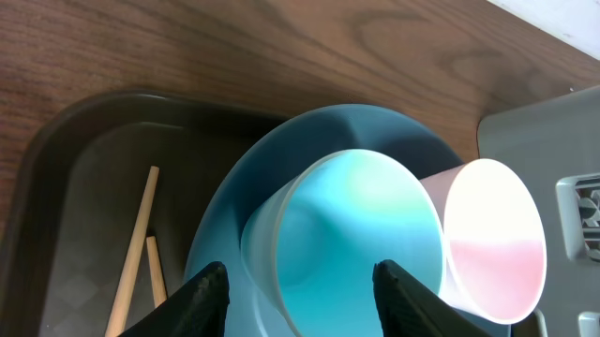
(1) From the camera, how far is pixel [558, 52]? A rough figure will do. Write numbers in words.
Solution: forty-two centimetres
(2) From this vantage point, how far off is pixel [67, 274]? A rough figure will do. Write numbers in words.
Solution: fourteen centimetres
(3) Could you estimate how far pixel [556, 310] is from the camera? A rough figure will do. Write numbers in words.
Solution: twenty-two centimetres
